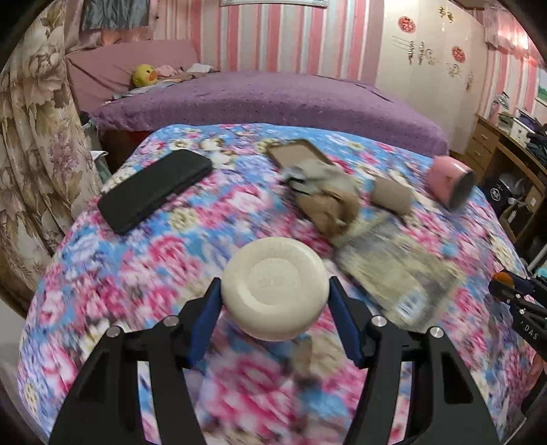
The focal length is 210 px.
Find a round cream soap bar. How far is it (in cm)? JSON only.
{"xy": [275, 288], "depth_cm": 10.3}
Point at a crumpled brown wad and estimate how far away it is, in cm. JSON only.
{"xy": [330, 205], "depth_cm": 17.1}
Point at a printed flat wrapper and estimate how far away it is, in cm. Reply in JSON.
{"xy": [393, 270], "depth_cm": 16.2}
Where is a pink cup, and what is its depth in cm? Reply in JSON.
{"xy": [450, 181], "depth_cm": 21.6}
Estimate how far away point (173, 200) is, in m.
0.222
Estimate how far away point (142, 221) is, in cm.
19.5
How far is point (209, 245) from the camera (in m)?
0.182
